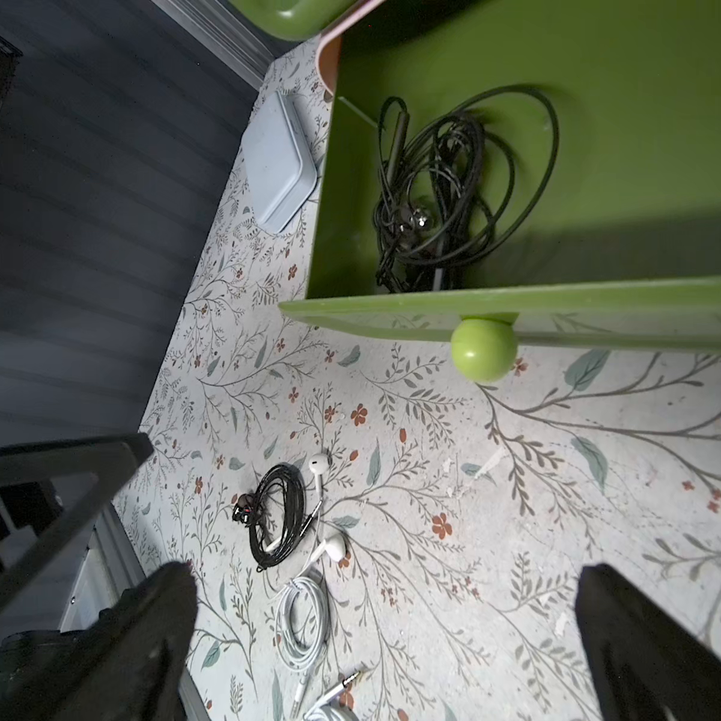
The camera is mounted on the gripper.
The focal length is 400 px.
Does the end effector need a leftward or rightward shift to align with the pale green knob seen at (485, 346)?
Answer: right
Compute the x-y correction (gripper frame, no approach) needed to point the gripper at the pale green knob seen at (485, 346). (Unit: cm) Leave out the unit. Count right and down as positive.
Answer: 3.1, -2.9
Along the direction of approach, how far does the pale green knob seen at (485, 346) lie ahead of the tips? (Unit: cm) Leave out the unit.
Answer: 6.1
